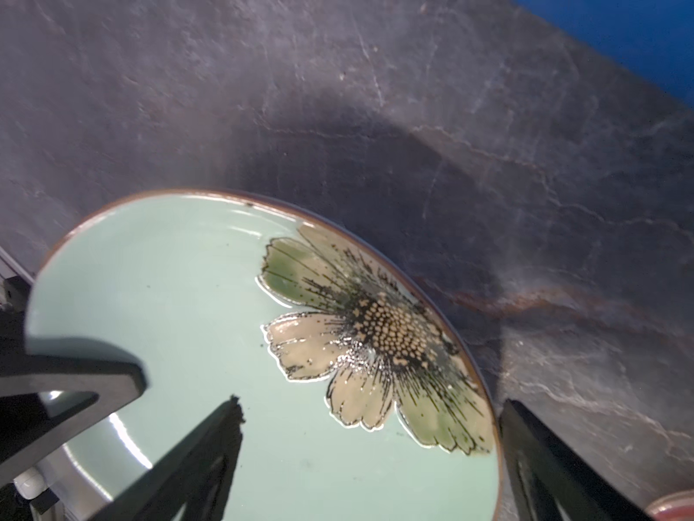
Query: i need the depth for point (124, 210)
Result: 110mm.
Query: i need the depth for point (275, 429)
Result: 156mm.
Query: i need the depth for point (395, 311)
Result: 109mm.
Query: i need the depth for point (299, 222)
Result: 100mm.
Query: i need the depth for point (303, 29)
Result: 110mm.
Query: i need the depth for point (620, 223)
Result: 84mm.
